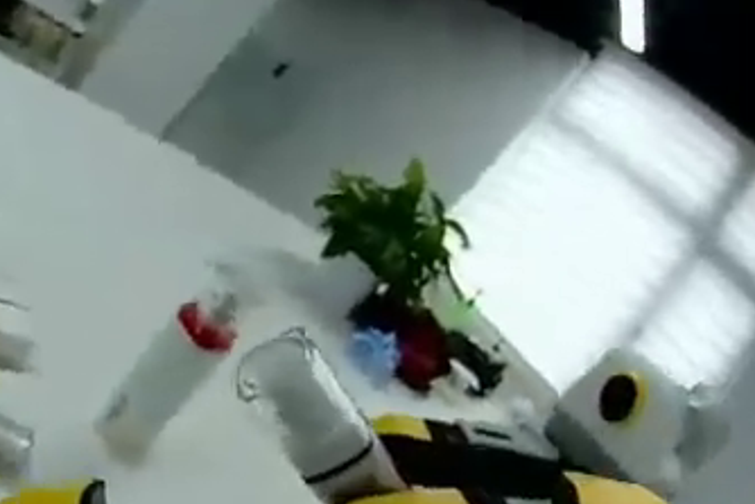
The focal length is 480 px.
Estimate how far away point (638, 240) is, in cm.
190.2
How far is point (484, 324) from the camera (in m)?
2.168
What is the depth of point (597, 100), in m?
2.077
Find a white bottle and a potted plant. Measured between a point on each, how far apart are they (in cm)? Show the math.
White bottle: pixel (186, 351), depth ≈ 30.4 cm
Potted plant: pixel (396, 227), depth ≈ 106.9 cm
Difference in the image plane ≈ 31.7 cm
Depth difference = 106.9 - 30.4 = 76.5 cm
Total distance = √(difference in the image plane² + depth difference²) = √(31.7² + 76.5²) = 82.8 cm
